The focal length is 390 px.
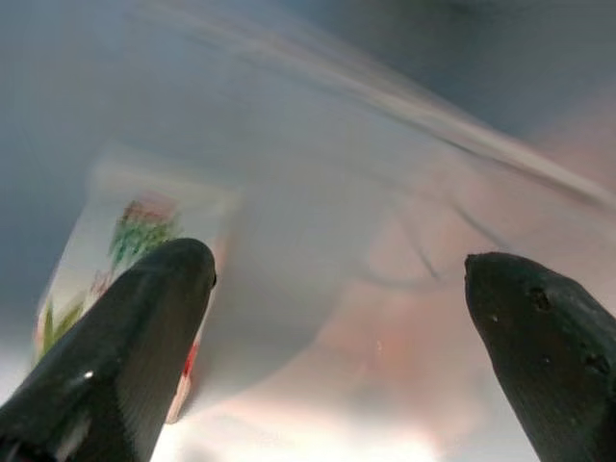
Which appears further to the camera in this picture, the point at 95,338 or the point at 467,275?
the point at 467,275

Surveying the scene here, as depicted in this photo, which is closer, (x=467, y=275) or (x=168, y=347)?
(x=168, y=347)

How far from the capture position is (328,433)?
0.241 meters

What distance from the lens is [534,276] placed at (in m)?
0.075

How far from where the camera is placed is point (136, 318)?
62 mm

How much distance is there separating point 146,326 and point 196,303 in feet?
0.083

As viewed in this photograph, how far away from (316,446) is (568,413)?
20.2cm

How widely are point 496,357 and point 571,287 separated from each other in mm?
25

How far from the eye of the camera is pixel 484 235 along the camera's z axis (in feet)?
0.760

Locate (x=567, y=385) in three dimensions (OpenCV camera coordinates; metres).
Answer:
(0.043, 0.026, 0.064)

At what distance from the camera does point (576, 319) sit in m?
0.064

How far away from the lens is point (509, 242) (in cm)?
22.8

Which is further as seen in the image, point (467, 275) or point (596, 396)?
point (467, 275)

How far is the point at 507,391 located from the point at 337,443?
0.187 metres

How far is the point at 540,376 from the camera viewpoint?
70mm

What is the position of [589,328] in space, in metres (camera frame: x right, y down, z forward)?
(0.045, 0.016, 0.062)

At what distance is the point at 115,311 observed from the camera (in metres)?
0.063

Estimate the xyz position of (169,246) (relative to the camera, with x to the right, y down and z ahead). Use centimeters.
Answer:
(-3.2, 0.5, 9.0)

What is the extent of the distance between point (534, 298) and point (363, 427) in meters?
0.211

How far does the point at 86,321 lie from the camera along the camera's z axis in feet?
0.209
